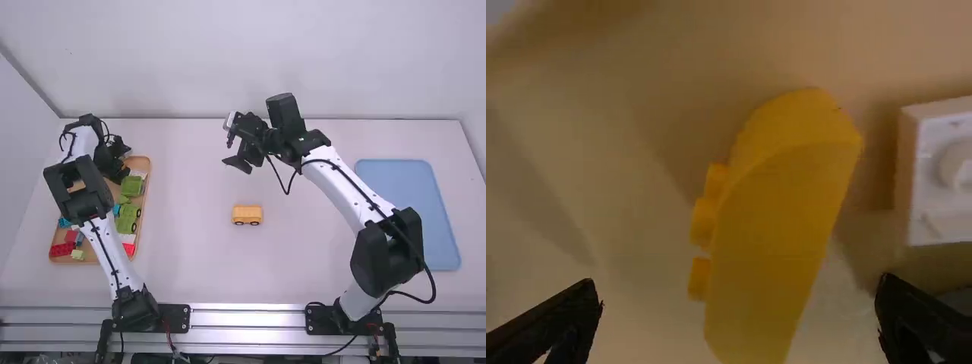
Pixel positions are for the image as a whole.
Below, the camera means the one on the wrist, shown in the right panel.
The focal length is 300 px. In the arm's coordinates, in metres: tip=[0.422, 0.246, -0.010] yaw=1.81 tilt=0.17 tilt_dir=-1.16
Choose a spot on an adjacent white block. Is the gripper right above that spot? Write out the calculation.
Adjacent white block: pixel (942, 177)
Spot straight below the gripper: (737, 292)
Error right in the picture ≈ 0.046 m
Error up in the picture ≈ 0.045 m
Picture right, in the arm's axes = (cos(yaw), sin(yaw)) = (cos(1.81), sin(1.81)) = (-0.237, 0.972)
Picture up, in the arm's axes = (-sin(yaw), cos(yaw)) = (-0.972, -0.237)
Move = error right * picture right + error up * picture up = 0.046 * (-0.237, 0.972) + 0.045 * (-0.972, -0.237) = (-0.055, 0.034) m
Target = tip + move = (0.422, 0.246) + (-0.055, 0.034) = (0.367, 0.280) m
Length of the move = sqrt((-0.055)^2 + 0.034^2) = 0.065 m
Lined up (within 0.02 m)? 0.065 >= 0.02, so no
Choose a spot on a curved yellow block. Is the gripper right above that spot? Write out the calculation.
Curved yellow block: pixel (778, 234)
Spot straight below the gripper: (737, 292)
Error right in the picture ≈ 0.011 m
Error up in the picture ≈ 0.043 m
Picture right, in the arm's axes = (cos(yaw), sin(yaw)) = (cos(1.81), sin(1.81)) = (-0.237, 0.972)
Picture up, in the arm's axes = (-sin(yaw), cos(yaw)) = (-0.972, -0.237)
Move = error right * picture right + error up * picture up = 0.011 * (-0.237, 0.972) + 0.043 * (-0.972, -0.237) = (-0.044, 0.001) m
Target = tip + move = (0.422, 0.246) + (-0.044, 0.001) = (0.378, 0.247) m
Length of the move = sqrt((-0.044)^2 + 0.001^2) = 0.044 m
Lined up (within 0.02 m)? 0.044 >= 0.02, so no
